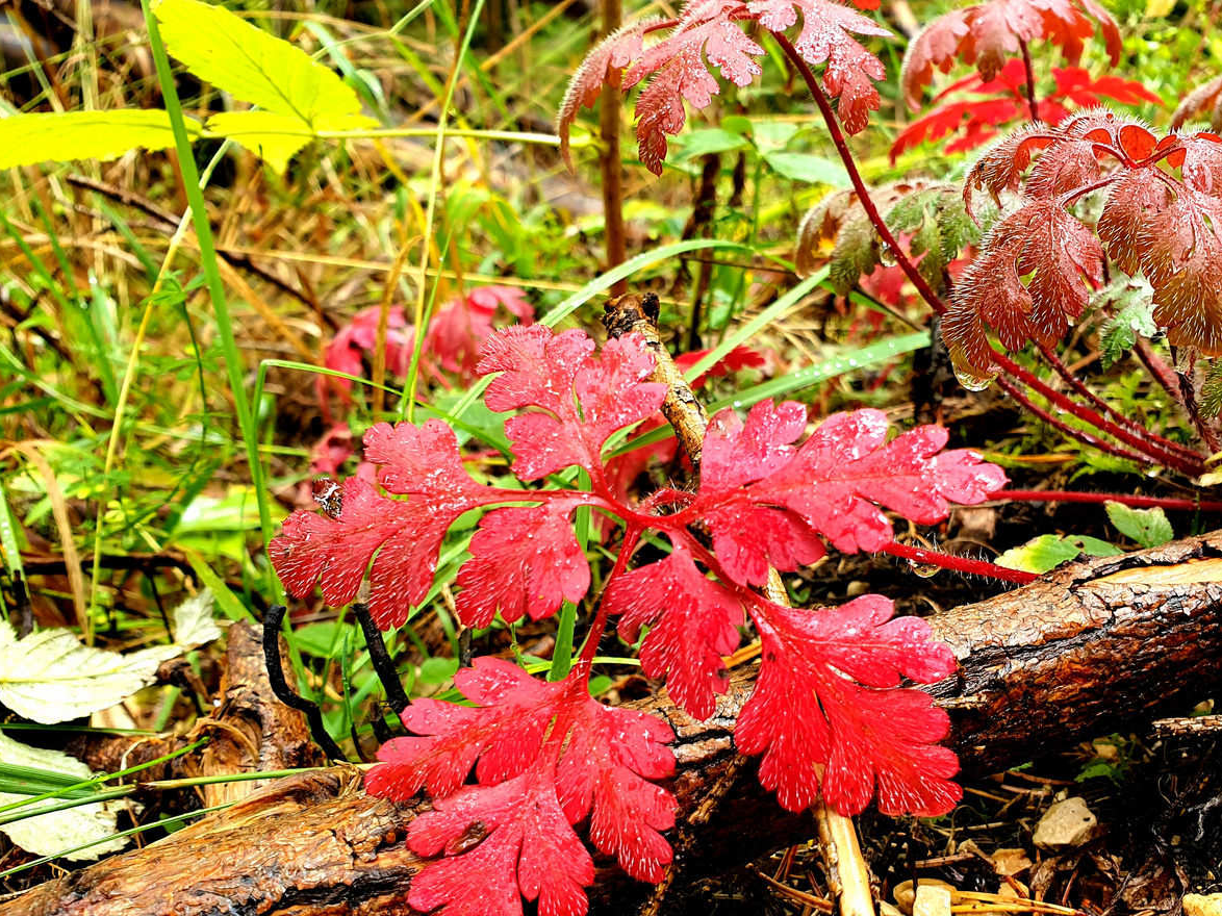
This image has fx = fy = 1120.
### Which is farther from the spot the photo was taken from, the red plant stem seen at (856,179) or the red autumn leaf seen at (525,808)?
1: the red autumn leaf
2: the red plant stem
2: the red plant stem

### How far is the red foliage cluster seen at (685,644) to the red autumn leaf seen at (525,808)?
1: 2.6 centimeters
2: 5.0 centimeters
1: 2.6 centimeters

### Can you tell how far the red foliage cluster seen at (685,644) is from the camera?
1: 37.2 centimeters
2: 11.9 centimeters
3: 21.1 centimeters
2: 11.9 centimeters

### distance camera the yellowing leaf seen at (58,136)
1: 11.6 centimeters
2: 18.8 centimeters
2: 18.8 centimeters

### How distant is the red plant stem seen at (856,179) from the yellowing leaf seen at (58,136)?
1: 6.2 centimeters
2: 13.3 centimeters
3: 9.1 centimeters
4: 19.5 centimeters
2: 13.3 centimeters

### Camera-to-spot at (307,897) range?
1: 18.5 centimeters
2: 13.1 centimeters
2: 13.1 centimeters

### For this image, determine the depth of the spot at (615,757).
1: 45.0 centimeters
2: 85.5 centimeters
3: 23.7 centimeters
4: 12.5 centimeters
4: 12.5 centimeters

